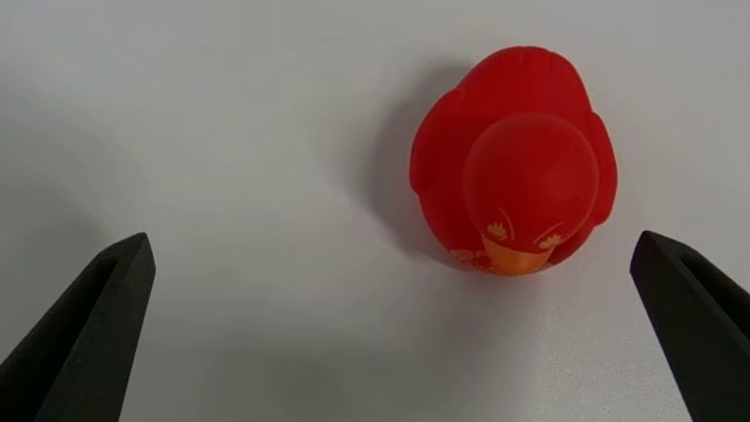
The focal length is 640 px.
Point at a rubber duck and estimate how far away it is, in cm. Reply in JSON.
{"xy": [512, 156], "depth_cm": 12.0}
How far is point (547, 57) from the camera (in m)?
0.141
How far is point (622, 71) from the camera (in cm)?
16.5
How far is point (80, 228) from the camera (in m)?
0.161
